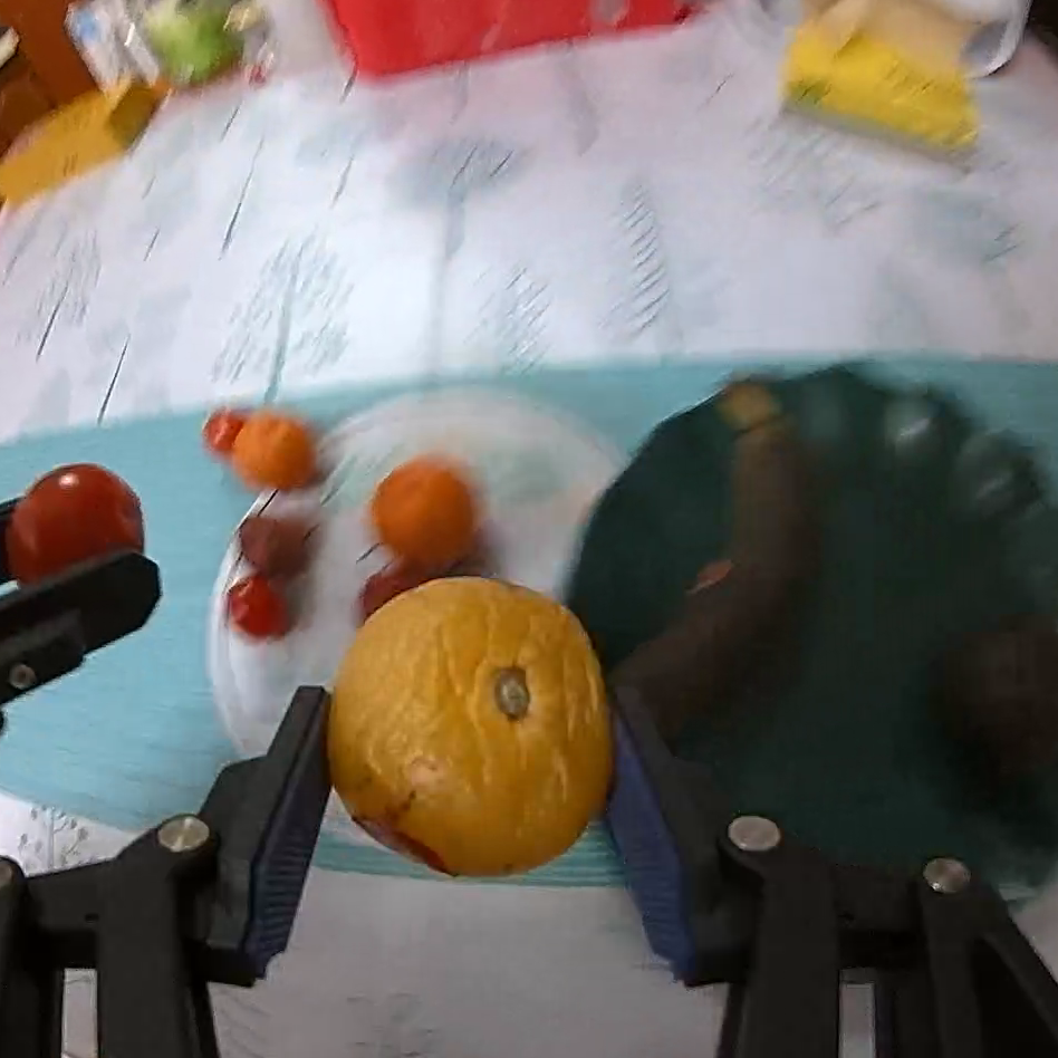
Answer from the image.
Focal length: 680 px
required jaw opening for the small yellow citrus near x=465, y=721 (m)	0.04
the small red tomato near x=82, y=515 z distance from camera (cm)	11
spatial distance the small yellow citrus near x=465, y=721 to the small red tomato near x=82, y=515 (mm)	79
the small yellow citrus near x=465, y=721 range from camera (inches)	4
